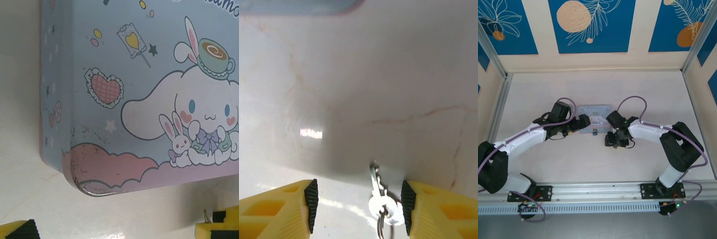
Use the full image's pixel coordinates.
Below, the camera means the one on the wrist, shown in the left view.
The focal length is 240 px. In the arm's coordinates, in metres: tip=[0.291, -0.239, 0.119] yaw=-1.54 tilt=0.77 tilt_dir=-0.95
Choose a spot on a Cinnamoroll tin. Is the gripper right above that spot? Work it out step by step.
Cinnamoroll tin: pixel (161, 96)
Where the gripper would land: (66, 186)
Gap right in the image ~ 0.027 m
Gap up in the image ~ 0.058 m
Image right, in the arm's axes = (cos(yaw), sin(yaw)) = (cos(-1.54), sin(-1.54)) = (0.031, -1.000)
Image up, in the arm's axes = (-sin(yaw), cos(yaw)) = (1.000, 0.031)
Move = gap right * image right + gap up * image up = 0.027 * (0.031, -1.000) + 0.058 * (1.000, 0.031) = (0.059, -0.025) m
Goal = tip + move = (0.291, -0.239) + (0.059, -0.025) = (0.350, -0.264) m
Length of the move = sqrt(0.059**2 + (-0.025)**2) = 0.064 m
Lined up (within 0.02 m)? 0.064 >= 0.02, so no
